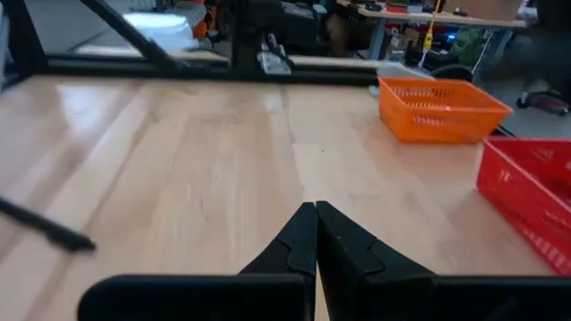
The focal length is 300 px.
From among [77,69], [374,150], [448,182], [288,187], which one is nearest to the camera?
[288,187]

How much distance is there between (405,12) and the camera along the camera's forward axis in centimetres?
212.4

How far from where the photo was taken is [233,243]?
24.4cm

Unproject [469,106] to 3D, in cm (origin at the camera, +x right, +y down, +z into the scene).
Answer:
(28.3, -8.4, 45.3)

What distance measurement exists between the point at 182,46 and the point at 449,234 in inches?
84.07

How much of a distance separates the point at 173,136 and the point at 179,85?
0.577ft

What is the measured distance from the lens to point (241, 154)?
1.157ft

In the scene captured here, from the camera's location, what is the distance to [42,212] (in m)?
0.254

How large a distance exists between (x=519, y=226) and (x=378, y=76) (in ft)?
1.250

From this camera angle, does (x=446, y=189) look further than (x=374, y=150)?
No

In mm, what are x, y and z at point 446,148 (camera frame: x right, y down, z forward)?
(221, -17, 403)

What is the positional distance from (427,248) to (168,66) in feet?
1.594

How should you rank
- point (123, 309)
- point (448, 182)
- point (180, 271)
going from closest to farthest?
point (123, 309) → point (180, 271) → point (448, 182)

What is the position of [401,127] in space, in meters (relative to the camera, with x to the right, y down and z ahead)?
(0.155, -0.044, 0.393)

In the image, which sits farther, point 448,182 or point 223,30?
point 223,30

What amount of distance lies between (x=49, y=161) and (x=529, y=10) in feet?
10.831

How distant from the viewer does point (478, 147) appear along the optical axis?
41.3 centimetres

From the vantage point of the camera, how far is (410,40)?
3.422 metres

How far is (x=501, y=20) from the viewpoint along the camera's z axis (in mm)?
2226

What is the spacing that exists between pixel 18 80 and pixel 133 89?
0.185m

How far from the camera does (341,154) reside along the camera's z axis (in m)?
0.370

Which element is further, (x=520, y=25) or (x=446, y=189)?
(x=520, y=25)

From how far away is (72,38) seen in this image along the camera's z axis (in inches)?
126.30
